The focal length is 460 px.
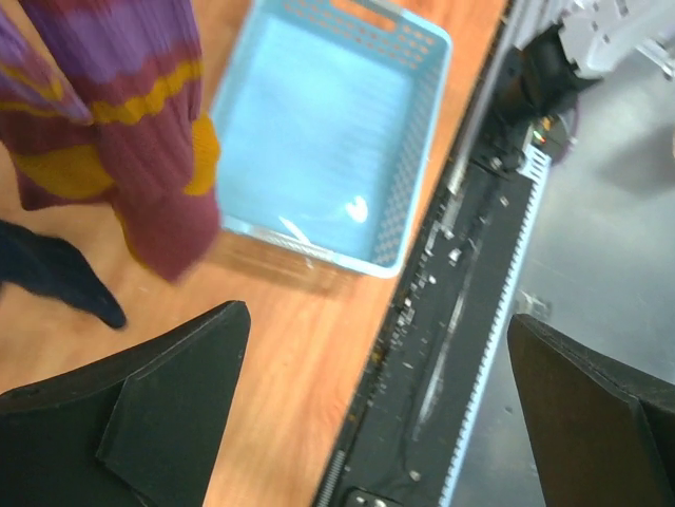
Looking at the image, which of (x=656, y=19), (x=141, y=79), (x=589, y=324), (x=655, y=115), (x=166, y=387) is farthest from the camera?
(x=655, y=115)

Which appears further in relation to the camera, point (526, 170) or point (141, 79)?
point (526, 170)

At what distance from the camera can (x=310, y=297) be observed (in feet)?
1.633

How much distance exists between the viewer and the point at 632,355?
600mm

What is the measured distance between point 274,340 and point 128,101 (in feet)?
1.153

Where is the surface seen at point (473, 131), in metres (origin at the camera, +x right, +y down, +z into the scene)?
(0.180, -0.162, 0.592)

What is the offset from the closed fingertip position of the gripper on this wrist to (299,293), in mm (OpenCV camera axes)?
(-53, 23, 347)

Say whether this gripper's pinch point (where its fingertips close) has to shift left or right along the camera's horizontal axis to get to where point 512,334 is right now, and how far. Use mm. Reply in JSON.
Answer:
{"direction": "right", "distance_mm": 43}

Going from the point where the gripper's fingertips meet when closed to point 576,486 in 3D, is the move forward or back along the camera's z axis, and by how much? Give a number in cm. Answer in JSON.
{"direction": "back", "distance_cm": 5.7}

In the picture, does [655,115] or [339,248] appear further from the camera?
[655,115]

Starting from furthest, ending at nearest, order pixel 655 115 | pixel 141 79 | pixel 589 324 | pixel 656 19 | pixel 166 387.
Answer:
pixel 655 115 > pixel 589 324 > pixel 656 19 > pixel 141 79 > pixel 166 387

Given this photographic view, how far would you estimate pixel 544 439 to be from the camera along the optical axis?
110 millimetres

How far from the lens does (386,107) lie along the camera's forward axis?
561 mm

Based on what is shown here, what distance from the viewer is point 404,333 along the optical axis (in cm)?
51.7

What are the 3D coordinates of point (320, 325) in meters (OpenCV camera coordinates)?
(-0.018, 0.078, 0.495)

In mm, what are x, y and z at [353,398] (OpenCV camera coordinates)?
(18, 157, 492)

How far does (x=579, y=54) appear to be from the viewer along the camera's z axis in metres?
0.451

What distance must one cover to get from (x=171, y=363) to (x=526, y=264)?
558 mm

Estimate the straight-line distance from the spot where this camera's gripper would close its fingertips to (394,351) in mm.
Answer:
377

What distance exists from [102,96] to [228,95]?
377 mm

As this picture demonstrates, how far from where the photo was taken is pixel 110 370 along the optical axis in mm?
91

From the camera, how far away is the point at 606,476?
0.079 m

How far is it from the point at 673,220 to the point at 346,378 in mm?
580

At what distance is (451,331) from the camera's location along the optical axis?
0.531 m

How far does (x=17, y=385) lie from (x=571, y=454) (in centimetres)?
46.5

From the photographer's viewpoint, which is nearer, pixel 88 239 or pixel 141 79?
pixel 141 79

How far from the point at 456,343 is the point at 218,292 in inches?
10.83
